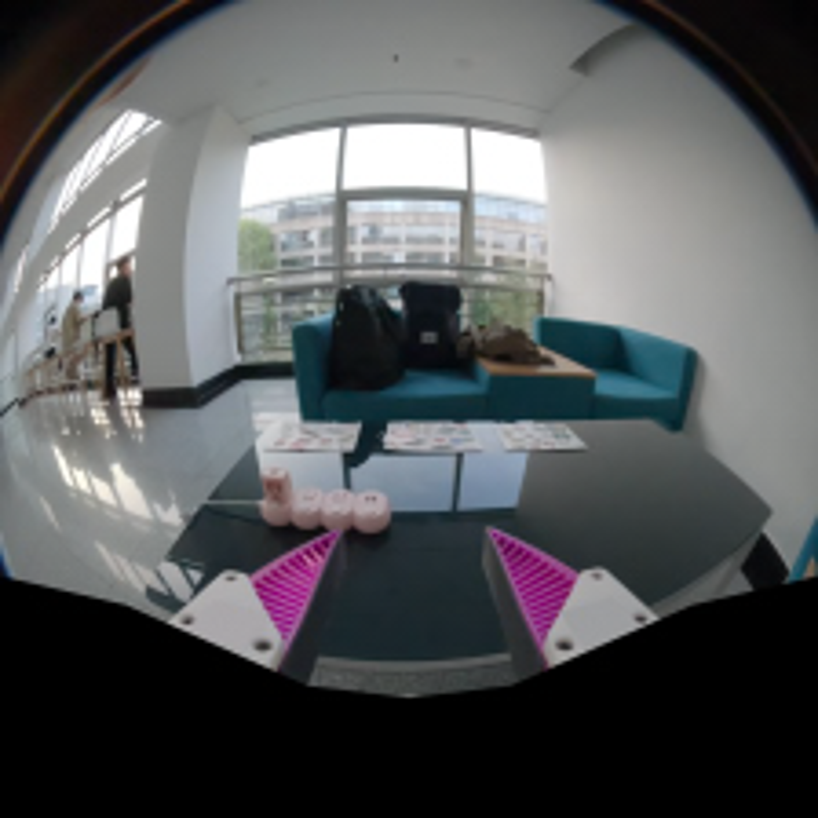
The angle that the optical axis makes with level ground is 20°.
